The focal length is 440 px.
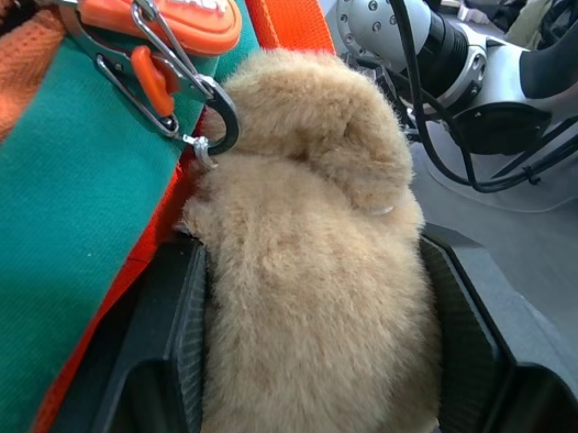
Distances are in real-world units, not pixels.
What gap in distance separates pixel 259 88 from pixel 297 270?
0.116 ft

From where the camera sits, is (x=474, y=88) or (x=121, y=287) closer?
(x=121, y=287)

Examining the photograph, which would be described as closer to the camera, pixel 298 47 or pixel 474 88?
pixel 298 47

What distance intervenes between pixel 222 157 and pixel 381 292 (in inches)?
1.50

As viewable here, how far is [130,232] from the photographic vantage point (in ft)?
0.22

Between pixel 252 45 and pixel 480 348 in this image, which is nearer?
pixel 480 348

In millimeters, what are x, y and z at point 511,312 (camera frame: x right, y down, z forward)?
(34, 15, 68)

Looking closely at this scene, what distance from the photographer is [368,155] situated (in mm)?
85

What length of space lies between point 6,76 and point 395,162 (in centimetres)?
6.8

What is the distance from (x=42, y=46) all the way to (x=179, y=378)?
54mm

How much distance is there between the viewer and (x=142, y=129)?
0.07 m

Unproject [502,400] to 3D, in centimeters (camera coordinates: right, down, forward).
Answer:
(3.1, 2.7, 6.4)

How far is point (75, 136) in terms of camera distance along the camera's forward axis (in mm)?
64

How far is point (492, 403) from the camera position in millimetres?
65

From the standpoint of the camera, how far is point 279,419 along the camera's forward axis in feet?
0.24

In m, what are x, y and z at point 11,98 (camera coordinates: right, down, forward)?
(-0.042, -0.018, 0.064)

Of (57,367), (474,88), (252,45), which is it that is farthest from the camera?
(474,88)

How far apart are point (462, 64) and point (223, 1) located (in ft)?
0.84

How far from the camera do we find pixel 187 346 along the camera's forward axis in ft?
0.21

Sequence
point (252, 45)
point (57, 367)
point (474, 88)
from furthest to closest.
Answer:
point (474, 88) > point (252, 45) > point (57, 367)

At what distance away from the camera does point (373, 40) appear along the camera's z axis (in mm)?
255

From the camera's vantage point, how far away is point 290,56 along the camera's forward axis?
0.09 metres
